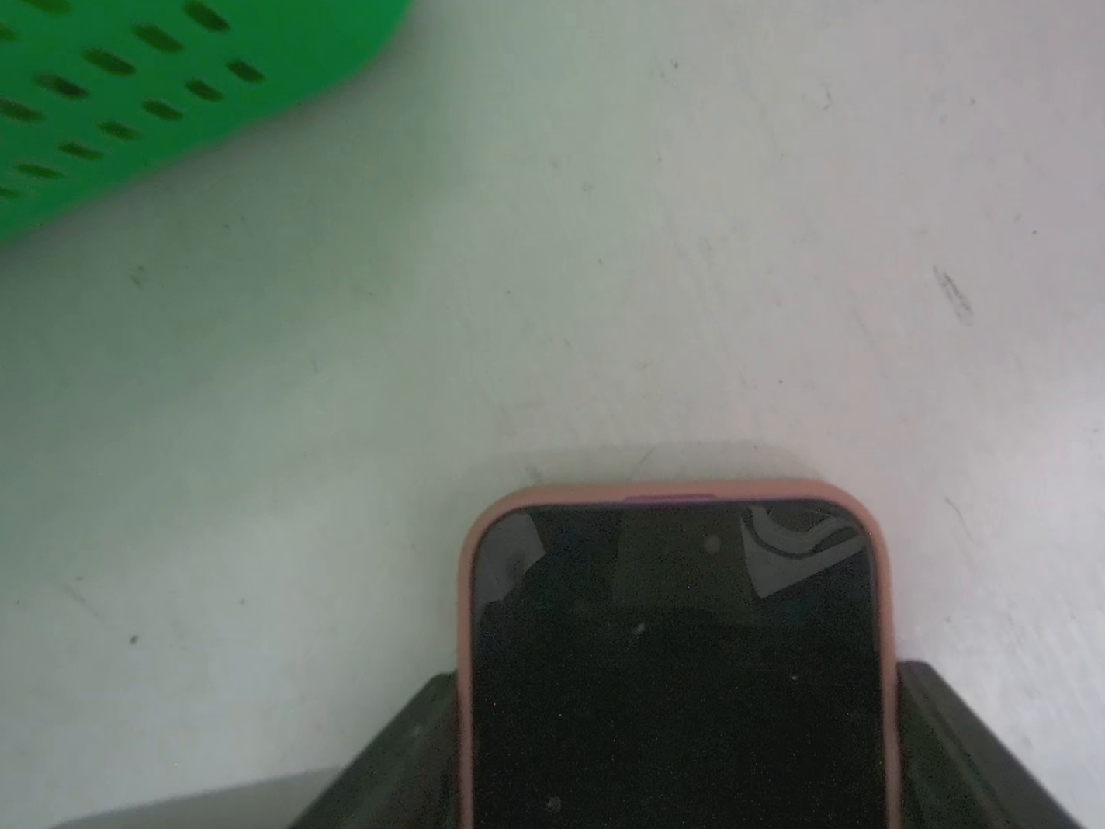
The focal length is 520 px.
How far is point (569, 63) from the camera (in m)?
0.105
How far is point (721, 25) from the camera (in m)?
0.104
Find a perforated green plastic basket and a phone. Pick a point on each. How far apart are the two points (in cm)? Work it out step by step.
Perforated green plastic basket: at (75, 39), depth ≈ 7.1 cm
Phone: at (675, 673), depth ≈ 8.6 cm
Gap across the image ≈ 12.1 cm
Depth gap = 8.6 − 7.1 = 1.5 cm
Total distance = √(gap across the image² + depth gap²) = √(12.1² + 1.5²) = 12.2 cm
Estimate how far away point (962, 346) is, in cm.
9.9
